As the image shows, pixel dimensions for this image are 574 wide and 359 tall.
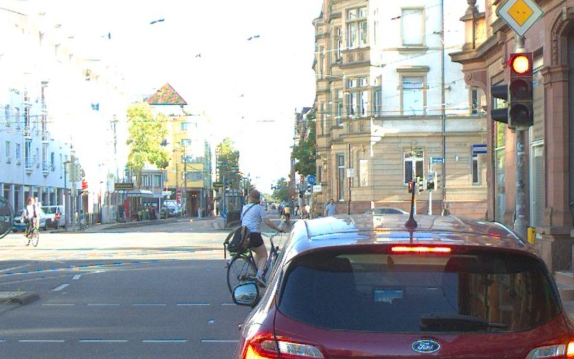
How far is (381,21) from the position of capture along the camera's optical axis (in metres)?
62.9

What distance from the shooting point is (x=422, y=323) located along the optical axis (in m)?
4.20

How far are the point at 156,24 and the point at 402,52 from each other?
3882 centimetres

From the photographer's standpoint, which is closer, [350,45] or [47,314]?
[47,314]

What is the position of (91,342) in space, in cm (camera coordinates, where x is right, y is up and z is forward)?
(-220, -176, 1219)

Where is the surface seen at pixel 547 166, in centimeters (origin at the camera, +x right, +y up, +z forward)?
(440, 21, 1773)

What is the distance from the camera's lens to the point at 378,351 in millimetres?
4174

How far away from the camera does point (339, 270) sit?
14.3ft

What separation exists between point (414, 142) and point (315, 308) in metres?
58.7

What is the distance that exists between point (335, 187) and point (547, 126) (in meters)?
52.2

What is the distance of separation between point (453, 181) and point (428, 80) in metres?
5.86

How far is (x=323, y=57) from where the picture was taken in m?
78.3

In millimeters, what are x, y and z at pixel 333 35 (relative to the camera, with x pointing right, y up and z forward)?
(3095, 8945, 70021)

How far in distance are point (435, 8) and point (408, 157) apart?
10.2 metres

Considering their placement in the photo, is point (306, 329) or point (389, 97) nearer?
point (306, 329)

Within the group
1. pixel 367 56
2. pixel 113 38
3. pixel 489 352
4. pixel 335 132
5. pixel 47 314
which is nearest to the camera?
pixel 489 352

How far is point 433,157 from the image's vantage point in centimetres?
6239

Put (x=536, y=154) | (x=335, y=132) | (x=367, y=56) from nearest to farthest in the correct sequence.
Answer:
1. (x=536, y=154)
2. (x=367, y=56)
3. (x=335, y=132)

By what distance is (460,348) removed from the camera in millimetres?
4169

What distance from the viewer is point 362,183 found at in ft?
208

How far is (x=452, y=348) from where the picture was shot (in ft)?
13.7

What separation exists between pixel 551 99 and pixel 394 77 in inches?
1792

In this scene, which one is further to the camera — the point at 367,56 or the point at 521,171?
the point at 367,56
